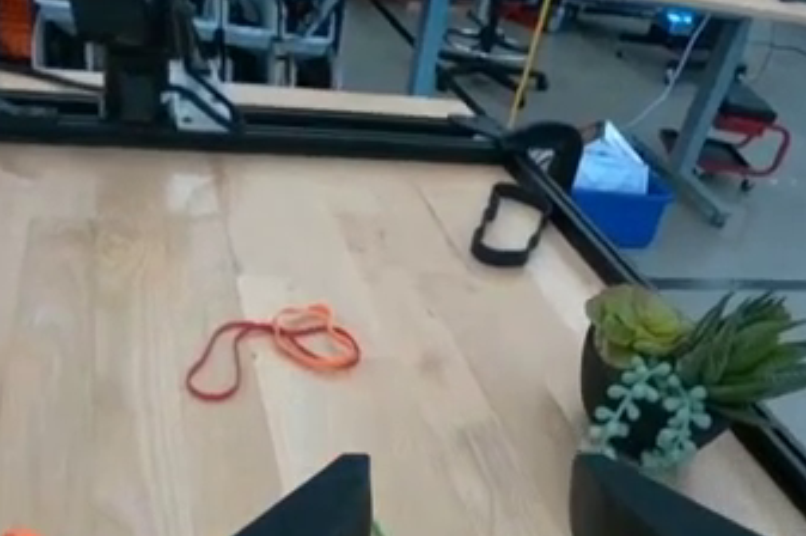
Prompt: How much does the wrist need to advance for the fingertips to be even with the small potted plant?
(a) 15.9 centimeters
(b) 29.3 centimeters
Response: b

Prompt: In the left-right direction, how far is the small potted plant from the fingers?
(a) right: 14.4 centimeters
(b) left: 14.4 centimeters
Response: a

